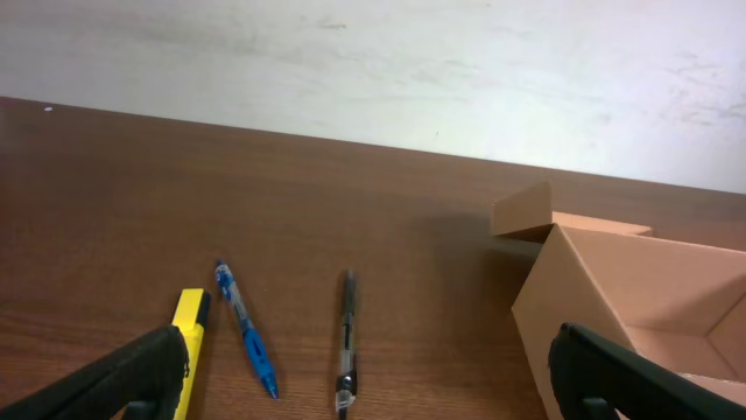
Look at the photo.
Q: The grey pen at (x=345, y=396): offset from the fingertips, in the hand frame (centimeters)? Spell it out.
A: Left: two centimetres, then down: fifteen centimetres, then forward: ten centimetres.
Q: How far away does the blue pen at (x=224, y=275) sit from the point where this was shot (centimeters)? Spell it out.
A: Thirty-two centimetres.
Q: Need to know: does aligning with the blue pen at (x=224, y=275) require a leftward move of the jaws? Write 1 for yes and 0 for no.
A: 1
